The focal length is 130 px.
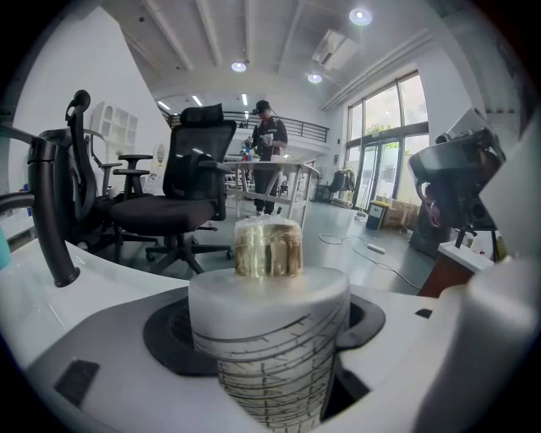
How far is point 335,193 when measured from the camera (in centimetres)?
497.7

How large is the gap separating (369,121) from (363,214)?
347.8 centimetres

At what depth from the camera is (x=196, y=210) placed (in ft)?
1.530

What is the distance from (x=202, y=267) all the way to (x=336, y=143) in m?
6.178

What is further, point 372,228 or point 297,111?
point 297,111

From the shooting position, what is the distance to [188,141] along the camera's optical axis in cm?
74.5

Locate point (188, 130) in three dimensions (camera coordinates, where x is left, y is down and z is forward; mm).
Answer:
(604, -647, 742)

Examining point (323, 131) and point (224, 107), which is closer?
point (224, 107)

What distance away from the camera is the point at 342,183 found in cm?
410.3

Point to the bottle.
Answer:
[269, 249]

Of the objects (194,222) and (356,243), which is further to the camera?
(356,243)

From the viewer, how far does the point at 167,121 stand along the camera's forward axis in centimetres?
400.0

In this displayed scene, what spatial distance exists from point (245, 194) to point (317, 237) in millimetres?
1037

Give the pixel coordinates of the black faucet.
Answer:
(47, 211)

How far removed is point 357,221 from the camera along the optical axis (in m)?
2.620

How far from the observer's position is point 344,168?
440.7cm

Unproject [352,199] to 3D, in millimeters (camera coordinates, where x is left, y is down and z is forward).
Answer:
(-3058, -678, 4162)

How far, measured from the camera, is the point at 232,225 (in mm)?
1586

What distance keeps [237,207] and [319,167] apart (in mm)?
5530
